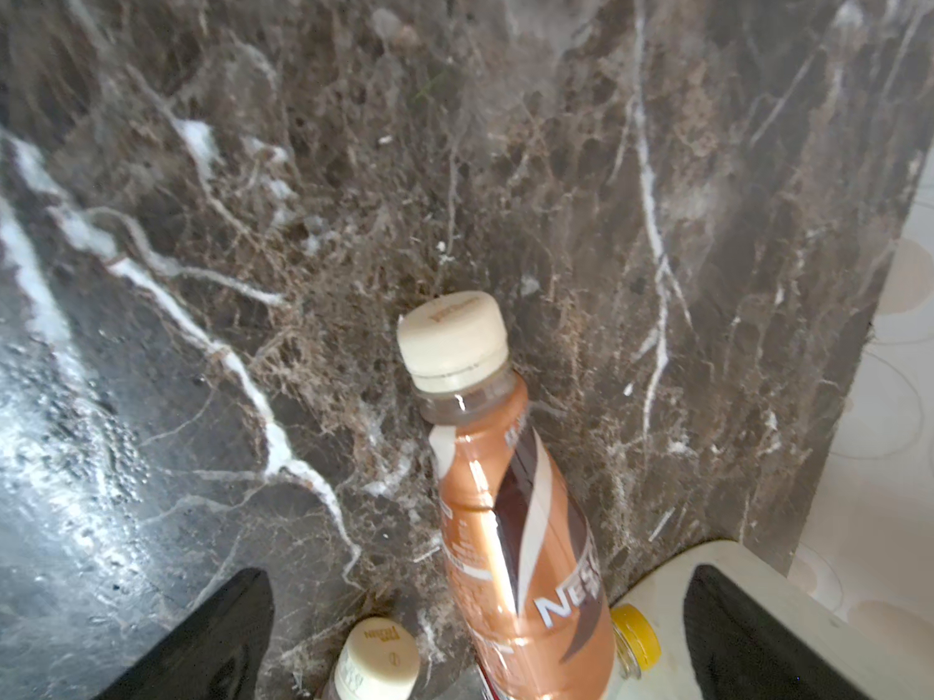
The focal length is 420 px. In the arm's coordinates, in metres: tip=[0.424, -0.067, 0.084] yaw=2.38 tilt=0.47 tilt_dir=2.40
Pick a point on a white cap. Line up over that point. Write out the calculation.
White cap: at (451, 334)
Where the gripper would land: (381, 420)
Error right in the picture ~ 0.015 m
Error up in the picture ~ 0.041 m
Picture right, in the arm's axes = (cos(yaw), sin(yaw)) = (cos(2.38), sin(2.38)) = (-0.724, 0.690)
Picture up, in the arm's axes = (-sin(yaw), cos(yaw)) = (-0.690, -0.724)
Move = error right * picture right + error up * picture up = 0.015 * (-0.724, 0.690) + 0.041 * (-0.690, -0.724) = (-0.039, -0.019) m
Goal = tip + move = (0.424, -0.067) + (-0.039, -0.019) = (0.385, -0.086) m
Distance to move = sqrt((-0.039)**2 + (-0.019)**2) = 0.043 m
Lined up before moving (within 0.02 m)? 0.043 >= 0.02, so no
